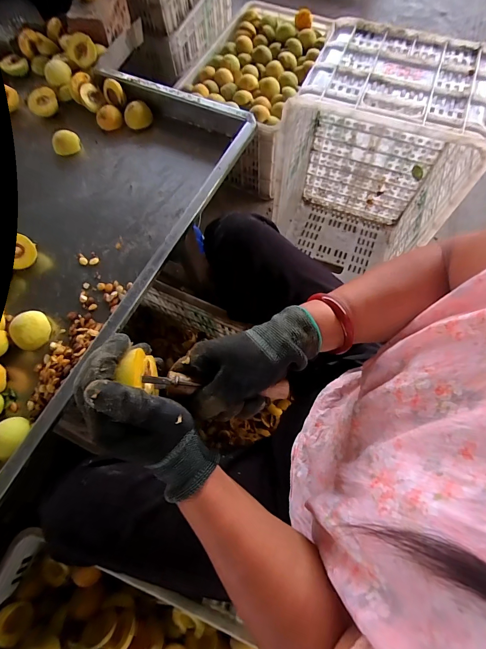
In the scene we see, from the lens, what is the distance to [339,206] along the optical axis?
3.431 feet

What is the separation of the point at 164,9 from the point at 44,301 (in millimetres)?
939

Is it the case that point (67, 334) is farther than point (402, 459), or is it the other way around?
point (67, 334)

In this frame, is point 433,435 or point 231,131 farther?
point 231,131

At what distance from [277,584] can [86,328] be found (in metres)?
0.442

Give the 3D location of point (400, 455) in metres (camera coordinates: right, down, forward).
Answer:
(0.117, 0.097, 0.238)

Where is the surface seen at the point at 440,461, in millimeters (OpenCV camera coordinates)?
(130, 90, 212)

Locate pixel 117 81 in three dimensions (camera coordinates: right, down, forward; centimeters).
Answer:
(-26.9, -52.2, 69.1)

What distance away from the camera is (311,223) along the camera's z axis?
1.047 meters

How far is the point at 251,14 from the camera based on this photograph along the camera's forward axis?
1.006 m

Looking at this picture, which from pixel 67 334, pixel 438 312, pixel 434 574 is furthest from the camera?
pixel 67 334

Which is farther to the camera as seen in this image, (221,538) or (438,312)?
(438,312)

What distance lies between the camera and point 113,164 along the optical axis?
2.170 feet

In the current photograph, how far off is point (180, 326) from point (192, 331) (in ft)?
0.132

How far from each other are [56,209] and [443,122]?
69.5 centimetres

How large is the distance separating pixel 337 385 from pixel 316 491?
0.414 ft

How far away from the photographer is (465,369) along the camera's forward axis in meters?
0.231

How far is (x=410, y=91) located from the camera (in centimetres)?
56.2

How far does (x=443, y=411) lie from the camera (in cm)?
24.2

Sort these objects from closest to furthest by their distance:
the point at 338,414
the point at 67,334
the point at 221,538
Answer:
1. the point at 221,538
2. the point at 338,414
3. the point at 67,334

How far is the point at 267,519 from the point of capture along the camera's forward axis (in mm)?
286

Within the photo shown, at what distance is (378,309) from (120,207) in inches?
20.56

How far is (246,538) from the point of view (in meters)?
0.263
